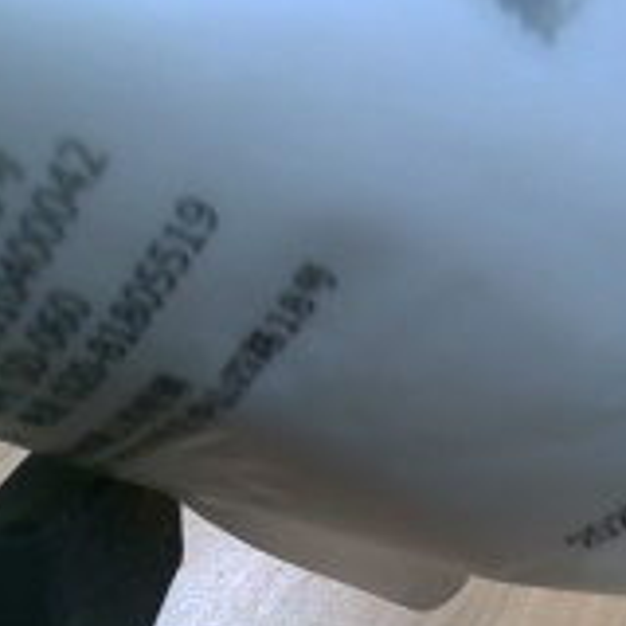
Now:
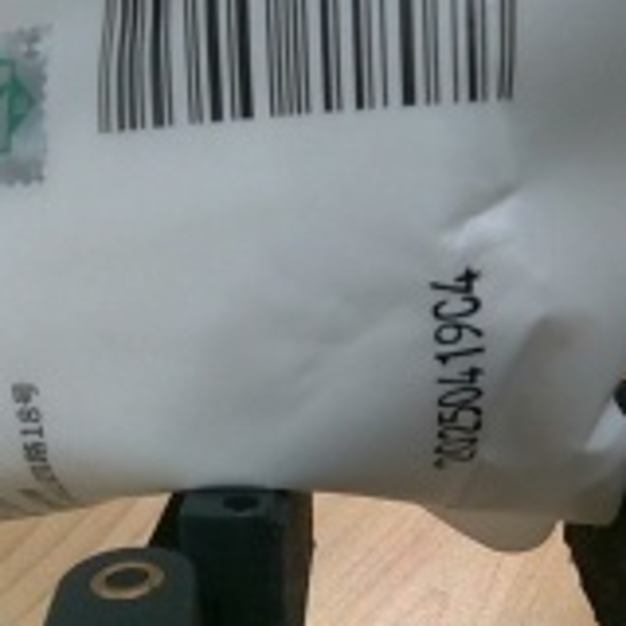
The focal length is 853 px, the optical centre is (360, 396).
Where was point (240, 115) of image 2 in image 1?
moved
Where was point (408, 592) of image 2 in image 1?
hidden
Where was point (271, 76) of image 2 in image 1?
moved
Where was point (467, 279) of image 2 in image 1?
moved
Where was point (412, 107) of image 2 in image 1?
moved
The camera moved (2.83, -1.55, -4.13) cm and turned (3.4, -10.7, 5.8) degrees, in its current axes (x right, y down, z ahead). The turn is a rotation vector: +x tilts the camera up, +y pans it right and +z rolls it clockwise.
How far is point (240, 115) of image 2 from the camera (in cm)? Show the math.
In image 1: it moved, so can't triangulate
Depth by eye ≈ 6.3 cm
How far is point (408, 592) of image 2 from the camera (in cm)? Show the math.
In image 1: hidden, so can't triangulate
Depth by eye ≈ 20.7 cm
